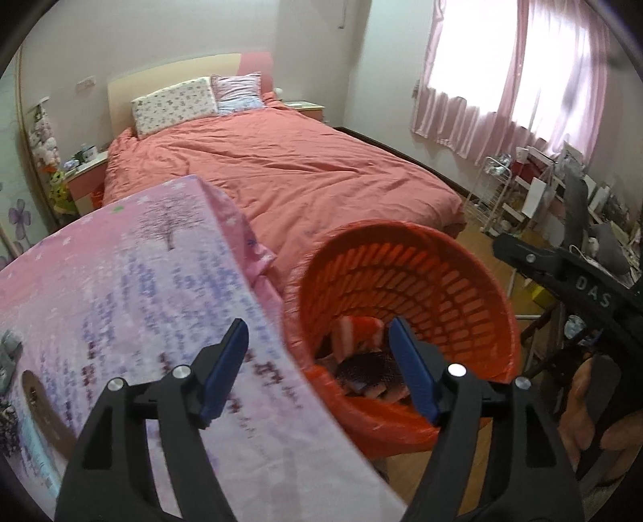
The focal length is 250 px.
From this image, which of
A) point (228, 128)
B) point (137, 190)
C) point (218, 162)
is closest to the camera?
point (137, 190)

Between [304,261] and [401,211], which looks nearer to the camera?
[304,261]

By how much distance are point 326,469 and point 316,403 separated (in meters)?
0.050

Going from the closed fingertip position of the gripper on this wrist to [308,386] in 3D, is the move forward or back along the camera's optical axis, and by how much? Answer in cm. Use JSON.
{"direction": "forward", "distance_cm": 3.1}

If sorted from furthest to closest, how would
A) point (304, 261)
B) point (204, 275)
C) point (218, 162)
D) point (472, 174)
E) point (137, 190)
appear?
point (472, 174) → point (218, 162) → point (137, 190) → point (304, 261) → point (204, 275)

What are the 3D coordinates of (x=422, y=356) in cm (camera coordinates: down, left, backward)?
(3.6, -3.8, -8.2)

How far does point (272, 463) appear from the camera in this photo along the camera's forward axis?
0.118 m

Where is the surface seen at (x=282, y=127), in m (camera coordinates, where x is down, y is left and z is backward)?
(-0.846, 0.239, -1.381)

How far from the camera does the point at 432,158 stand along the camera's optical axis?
7.125 feet

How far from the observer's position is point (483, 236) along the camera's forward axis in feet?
5.248

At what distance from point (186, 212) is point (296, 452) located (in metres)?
0.297

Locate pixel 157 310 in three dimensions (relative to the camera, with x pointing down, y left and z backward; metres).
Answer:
(0.045, 0.147, -0.185)

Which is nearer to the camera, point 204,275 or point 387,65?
point 204,275

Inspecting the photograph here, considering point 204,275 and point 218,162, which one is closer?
point 204,275

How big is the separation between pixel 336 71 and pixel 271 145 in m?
1.954

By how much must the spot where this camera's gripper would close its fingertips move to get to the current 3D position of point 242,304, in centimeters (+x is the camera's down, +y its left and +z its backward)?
(0.2, 6.7, -7.4)

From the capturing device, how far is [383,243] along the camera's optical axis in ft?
1.095

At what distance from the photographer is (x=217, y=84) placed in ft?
4.968

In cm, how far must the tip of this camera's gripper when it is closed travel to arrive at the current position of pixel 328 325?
27.4

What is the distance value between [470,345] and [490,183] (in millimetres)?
2049

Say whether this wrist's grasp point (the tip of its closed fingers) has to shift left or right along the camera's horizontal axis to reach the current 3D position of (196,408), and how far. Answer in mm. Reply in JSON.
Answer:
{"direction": "left", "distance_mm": 36}

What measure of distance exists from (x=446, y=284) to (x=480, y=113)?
6.830 ft

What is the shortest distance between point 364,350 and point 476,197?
214.5cm

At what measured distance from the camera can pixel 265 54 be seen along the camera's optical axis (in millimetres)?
1638

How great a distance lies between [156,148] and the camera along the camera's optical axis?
3.670 ft

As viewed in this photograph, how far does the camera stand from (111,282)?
19.5cm

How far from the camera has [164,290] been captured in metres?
0.201
